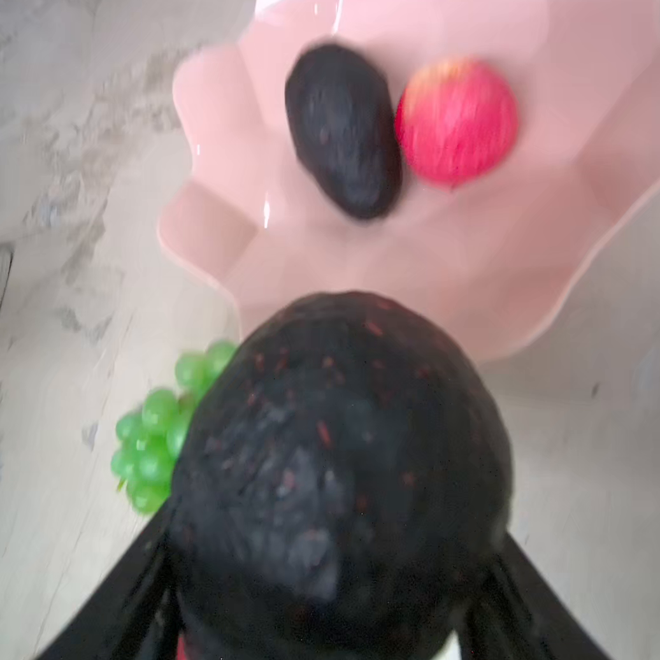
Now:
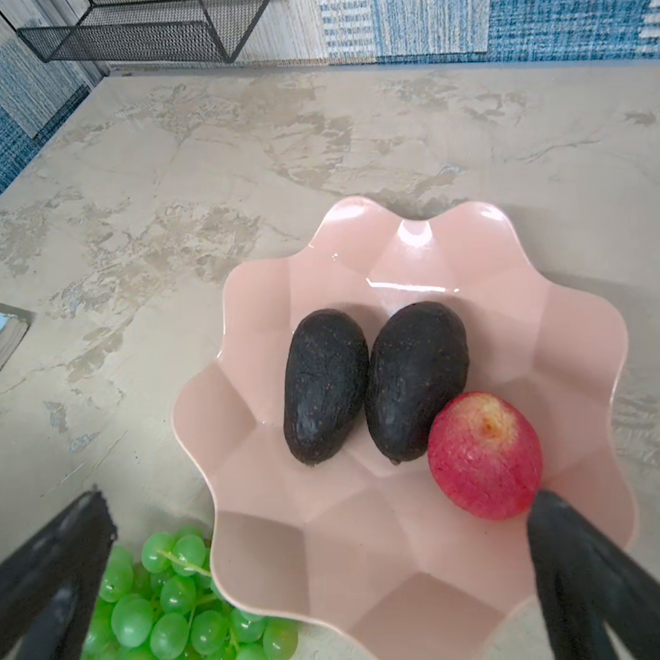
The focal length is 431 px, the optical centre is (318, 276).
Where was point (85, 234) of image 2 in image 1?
[33, 147]
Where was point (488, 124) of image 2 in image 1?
out of view
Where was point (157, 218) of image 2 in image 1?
[97, 96]
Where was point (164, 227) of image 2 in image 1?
[107, 101]
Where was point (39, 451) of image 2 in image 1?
[62, 355]
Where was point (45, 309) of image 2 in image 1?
[21, 233]
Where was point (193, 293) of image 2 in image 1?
[159, 149]
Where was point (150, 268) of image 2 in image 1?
[107, 147]
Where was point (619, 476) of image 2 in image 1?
out of view
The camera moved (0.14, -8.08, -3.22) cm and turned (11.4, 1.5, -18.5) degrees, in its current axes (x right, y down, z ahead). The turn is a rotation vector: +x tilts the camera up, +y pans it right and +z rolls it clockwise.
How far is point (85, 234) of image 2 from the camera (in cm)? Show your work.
Same point in image 1: (33, 147)
Lens distortion: small, but non-square pixels can throw off triangulation
Estimated depth ≈ 49.3 cm
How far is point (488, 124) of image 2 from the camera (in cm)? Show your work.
Same point in image 1: out of view, so can't triangulate
Estimated depth ≈ 41.3 cm
